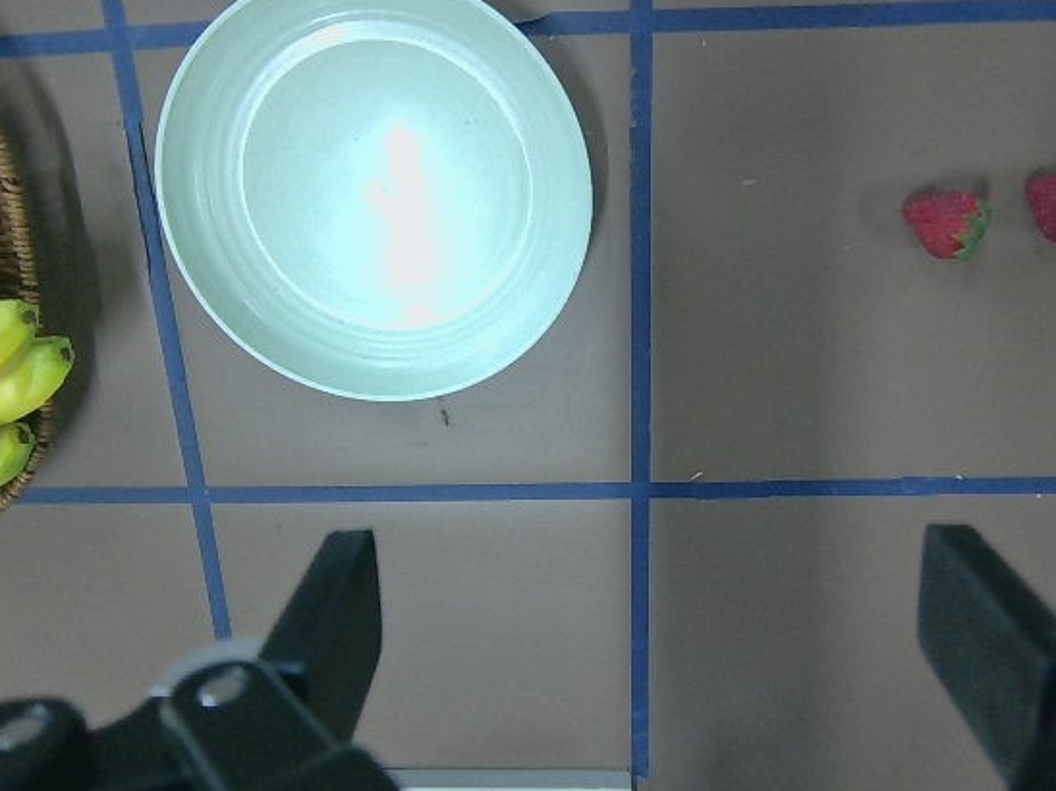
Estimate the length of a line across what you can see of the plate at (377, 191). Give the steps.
Actual size ≈ 19.5 cm
Edge pixels: (155, 183), (589, 183)
Apparent size = 589 - 155 = 434 px
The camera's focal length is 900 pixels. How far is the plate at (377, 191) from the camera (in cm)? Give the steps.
Distance from the camera = focal length · actual size / apparent size = 900 · 19.5 / 434 = 40.4 cm
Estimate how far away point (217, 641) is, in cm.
52.0
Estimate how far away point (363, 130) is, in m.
0.414
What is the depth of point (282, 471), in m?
0.481
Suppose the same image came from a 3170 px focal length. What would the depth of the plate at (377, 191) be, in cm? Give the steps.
Distance from the camera = focal length · actual size / apparent size = 3170 · 19.5 / 434 = 142.4 cm
